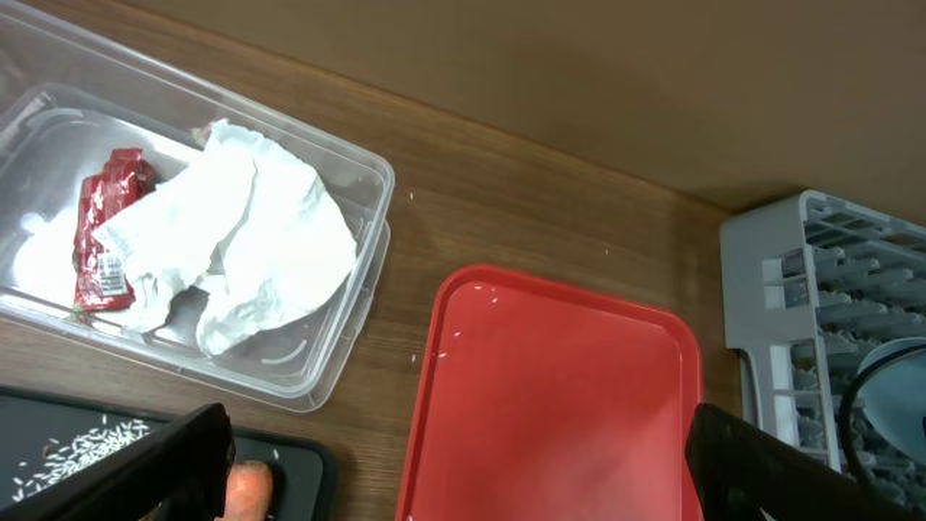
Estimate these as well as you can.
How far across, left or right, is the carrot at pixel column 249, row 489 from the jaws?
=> 15.0 cm left.
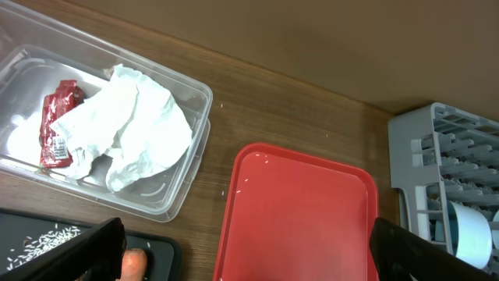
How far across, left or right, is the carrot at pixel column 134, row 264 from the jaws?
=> 15.0 cm left.
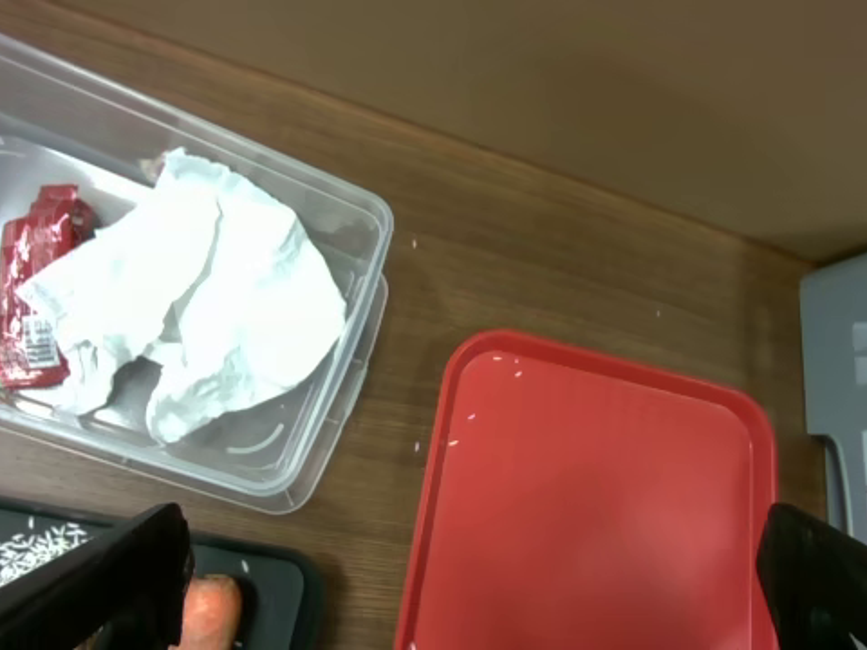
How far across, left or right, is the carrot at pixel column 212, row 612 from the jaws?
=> 15.0 cm left.
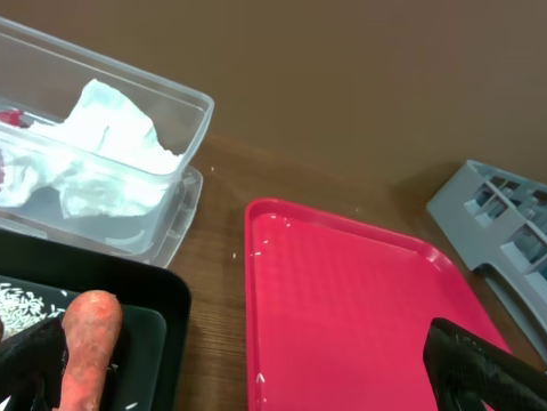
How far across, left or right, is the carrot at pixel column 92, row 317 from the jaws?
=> 10.1 cm left.
